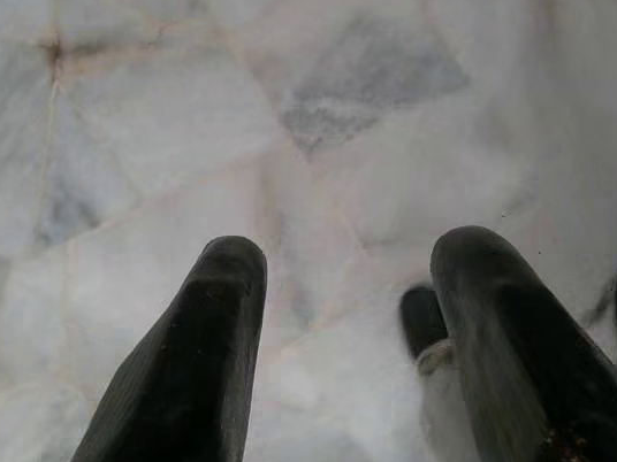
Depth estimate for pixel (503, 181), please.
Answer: Roughly 63.6 cm from the viewpoint.
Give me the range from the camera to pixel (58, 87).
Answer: Around 70.1 cm.
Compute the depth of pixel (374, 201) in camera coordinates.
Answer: About 65.2 cm.
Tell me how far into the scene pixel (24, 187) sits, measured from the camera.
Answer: Its depth is about 70.5 cm.
